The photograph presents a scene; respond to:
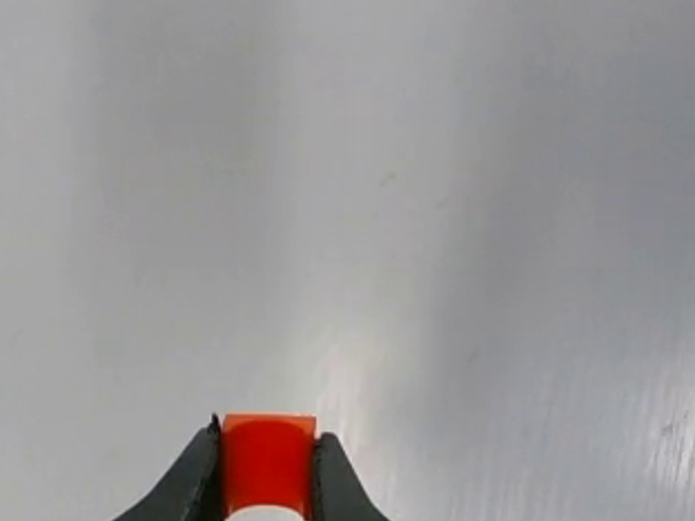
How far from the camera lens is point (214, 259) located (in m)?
0.358

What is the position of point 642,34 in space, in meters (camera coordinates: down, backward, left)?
(-0.083, -0.337, -0.109)

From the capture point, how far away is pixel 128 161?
0.364 m

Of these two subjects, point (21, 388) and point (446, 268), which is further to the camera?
point (21, 388)

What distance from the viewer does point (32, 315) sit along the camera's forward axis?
368 mm

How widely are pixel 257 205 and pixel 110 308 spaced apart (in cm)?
7.6

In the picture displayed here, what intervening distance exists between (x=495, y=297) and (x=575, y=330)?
0.033 m

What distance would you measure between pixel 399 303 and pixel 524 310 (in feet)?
0.158

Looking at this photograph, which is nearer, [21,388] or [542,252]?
[542,252]

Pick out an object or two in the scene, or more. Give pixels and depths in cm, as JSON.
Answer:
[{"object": "orange brick", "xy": [268, 466], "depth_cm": 14.8}]

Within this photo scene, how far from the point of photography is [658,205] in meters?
0.334

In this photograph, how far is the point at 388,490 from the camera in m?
0.345

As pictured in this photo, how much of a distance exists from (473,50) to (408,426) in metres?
0.148

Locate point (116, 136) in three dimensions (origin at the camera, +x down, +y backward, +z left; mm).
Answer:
(-51, -365, 96)

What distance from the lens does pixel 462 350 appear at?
0.343m

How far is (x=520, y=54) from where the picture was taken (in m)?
0.343

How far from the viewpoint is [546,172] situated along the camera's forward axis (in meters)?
0.340
